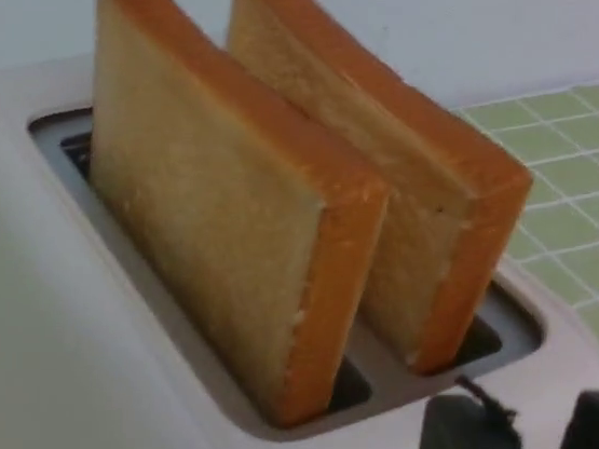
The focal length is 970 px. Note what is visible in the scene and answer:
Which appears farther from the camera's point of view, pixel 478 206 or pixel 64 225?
pixel 64 225

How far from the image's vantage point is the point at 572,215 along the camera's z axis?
2.131 ft

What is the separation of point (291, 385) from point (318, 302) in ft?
0.080

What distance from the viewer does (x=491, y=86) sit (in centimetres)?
74.0

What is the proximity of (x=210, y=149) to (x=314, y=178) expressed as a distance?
0.039 m

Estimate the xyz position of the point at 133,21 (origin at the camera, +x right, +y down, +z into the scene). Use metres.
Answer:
(-0.045, -0.056, 0.263)

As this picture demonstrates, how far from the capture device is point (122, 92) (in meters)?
0.275

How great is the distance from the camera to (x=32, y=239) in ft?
0.919

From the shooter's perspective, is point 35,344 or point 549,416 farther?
point 35,344

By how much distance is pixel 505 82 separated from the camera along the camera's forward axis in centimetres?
74.6

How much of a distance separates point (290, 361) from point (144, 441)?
4.0cm

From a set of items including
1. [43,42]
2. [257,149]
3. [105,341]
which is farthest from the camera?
[43,42]

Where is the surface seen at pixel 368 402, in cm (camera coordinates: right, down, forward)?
(1.6, 4.3, 24.3)

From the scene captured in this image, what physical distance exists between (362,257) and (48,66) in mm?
175

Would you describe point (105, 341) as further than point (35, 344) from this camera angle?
No

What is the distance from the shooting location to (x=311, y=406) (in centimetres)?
24.2

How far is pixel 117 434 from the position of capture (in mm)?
238

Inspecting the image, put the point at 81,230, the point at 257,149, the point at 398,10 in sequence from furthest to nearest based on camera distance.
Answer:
the point at 398,10, the point at 81,230, the point at 257,149

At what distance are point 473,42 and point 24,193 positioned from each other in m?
0.471

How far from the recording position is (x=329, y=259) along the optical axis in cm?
21.9

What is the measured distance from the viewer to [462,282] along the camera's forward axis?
250mm

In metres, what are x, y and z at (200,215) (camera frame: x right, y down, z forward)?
(-0.026, -0.002, 0.254)

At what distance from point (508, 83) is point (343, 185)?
563 mm
